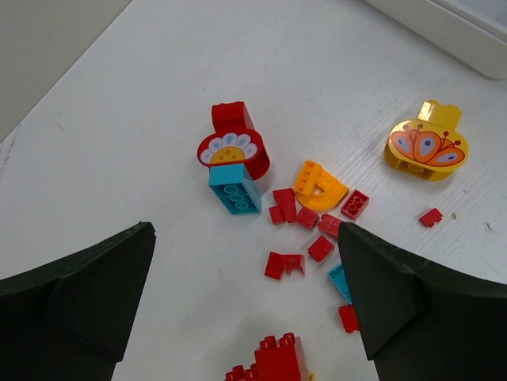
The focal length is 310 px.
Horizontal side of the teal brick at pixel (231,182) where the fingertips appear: right
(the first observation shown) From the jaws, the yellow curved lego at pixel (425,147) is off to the right as seen in the photo.
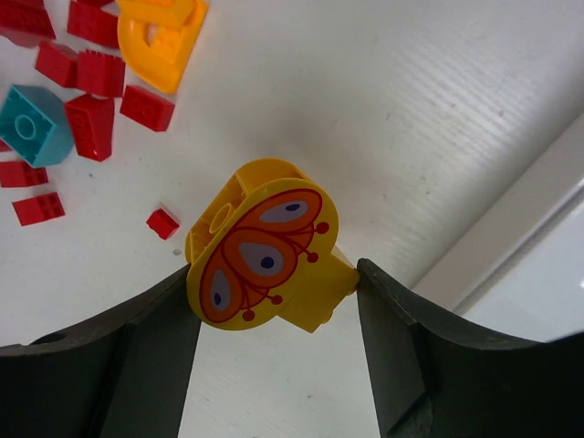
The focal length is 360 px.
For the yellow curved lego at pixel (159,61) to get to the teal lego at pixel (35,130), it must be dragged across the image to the left.
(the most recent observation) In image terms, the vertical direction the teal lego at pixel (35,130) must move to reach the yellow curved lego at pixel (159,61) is up.
